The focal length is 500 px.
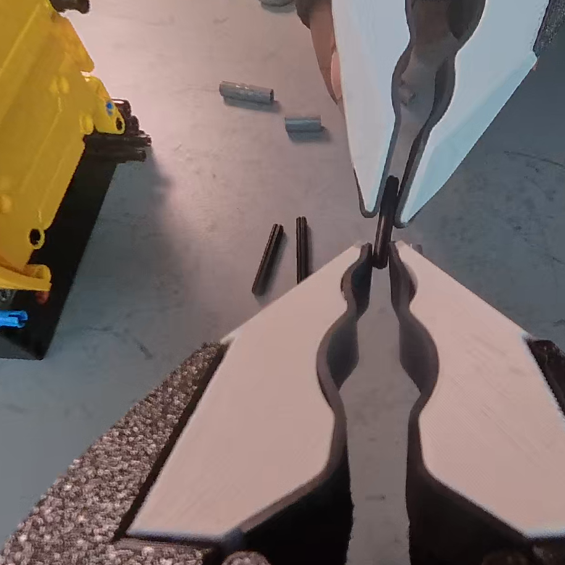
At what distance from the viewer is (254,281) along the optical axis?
0.194m

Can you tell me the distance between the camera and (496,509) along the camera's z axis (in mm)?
61

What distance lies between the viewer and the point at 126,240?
217 mm

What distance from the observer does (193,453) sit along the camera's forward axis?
78mm

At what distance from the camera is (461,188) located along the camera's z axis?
208 millimetres

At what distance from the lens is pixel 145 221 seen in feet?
0.722

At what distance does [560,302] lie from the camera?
17.6 centimetres

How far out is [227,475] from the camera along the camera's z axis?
0.073 metres

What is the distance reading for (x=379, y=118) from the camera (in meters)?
0.143
